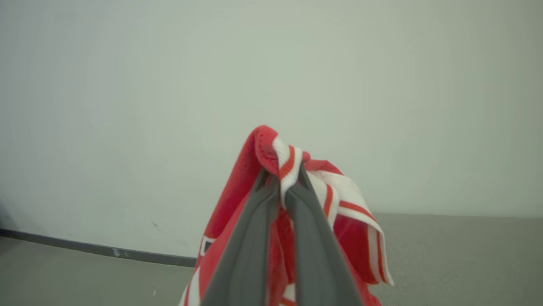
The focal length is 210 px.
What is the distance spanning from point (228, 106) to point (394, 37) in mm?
381

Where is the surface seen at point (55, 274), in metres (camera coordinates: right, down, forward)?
(-0.775, 0.445, 0.696)

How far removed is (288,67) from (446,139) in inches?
15.23

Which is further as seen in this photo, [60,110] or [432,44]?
[60,110]

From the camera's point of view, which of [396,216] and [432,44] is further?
[396,216]

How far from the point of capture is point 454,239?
16.00 inches

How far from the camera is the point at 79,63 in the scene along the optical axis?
0.532 metres

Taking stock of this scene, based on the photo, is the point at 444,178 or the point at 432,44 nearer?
the point at 432,44

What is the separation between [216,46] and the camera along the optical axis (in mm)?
467

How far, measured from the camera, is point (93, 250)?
0.794m

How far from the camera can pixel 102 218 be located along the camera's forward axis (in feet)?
2.388

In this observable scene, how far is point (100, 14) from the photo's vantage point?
47.7cm

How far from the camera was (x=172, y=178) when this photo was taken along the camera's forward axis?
0.620 metres

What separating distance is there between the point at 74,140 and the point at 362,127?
0.832 m

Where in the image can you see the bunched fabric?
(242, 178)

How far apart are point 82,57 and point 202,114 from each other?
13.93 inches

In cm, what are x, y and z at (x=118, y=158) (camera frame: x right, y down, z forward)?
(-46.5, 2.6, 62.3)

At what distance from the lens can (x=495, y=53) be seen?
38.7cm

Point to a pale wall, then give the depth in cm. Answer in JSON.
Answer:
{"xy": [127, 84], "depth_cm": 53.4}
